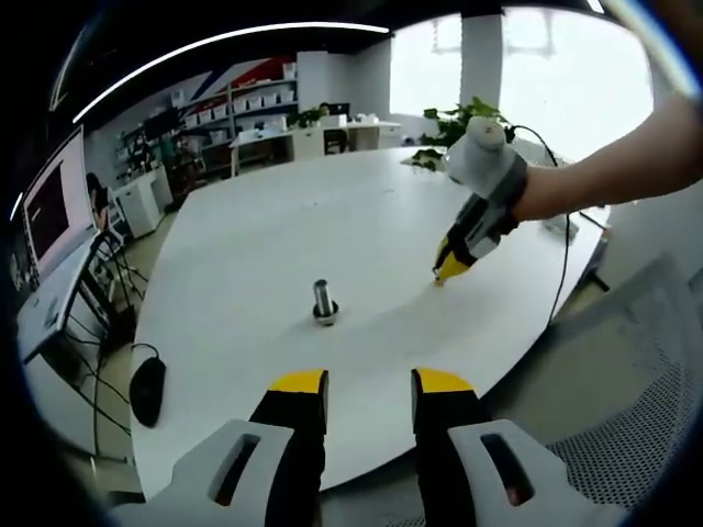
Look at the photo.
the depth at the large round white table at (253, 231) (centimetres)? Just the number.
51.9
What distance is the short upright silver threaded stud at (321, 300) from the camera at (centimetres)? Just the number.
29.0
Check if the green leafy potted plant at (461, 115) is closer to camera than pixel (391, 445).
No.
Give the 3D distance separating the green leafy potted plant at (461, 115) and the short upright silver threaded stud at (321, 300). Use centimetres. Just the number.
95.7
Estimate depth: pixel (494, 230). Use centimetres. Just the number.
22.0
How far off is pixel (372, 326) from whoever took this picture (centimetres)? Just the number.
31.2
